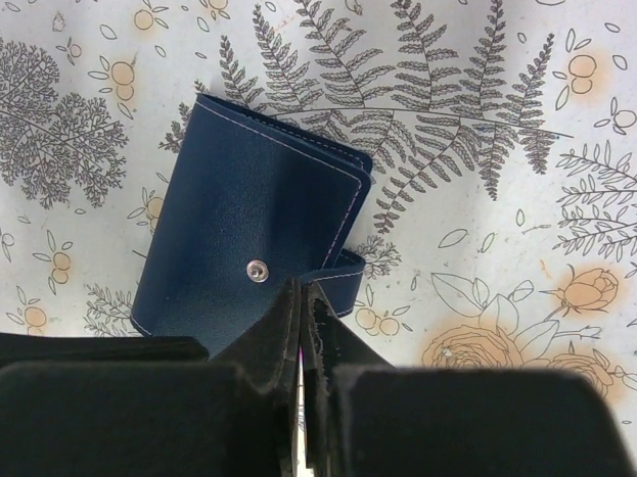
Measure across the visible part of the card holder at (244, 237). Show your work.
Real span ≈ 8.7 cm
Edge pixels: (161, 210), (361, 270)
Apparent span = sqrt((361 - 161)^2 + (270 - 210)^2) = 209 px
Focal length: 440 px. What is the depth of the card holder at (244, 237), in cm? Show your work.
Distance from the camera = focal length * real span / apparent span = 440 * 8.7 / 209 = 18.3 cm
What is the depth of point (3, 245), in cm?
22.3
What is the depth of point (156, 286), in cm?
19.4
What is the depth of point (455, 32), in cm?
16.3
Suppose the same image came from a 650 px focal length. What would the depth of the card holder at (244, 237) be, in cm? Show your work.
Distance from the camera = focal length * real span / apparent span = 650 * 8.7 / 209 = 27.1 cm
